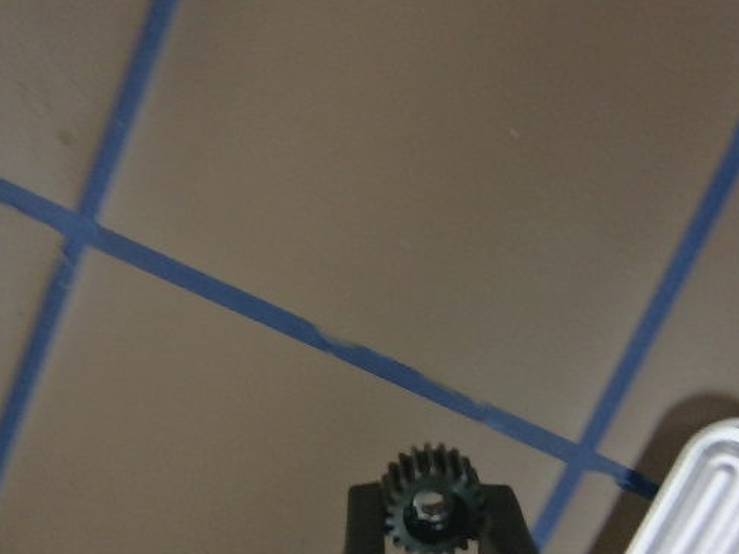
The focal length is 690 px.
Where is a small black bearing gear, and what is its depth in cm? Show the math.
Location: (433, 502)
Endpoints: (385, 504), (483, 496)
Size in pixels = sqrt((483 - 385)^2 + (504 - 496)^2) = 98 px
Physical size ≈ 2.1 cm
Distance = focal length * physical size / size in pixels = 690 * 2.1 / 98 = 14.8 cm
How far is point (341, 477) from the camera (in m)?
0.319
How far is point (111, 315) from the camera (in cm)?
30.3
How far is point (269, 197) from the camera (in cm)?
29.2
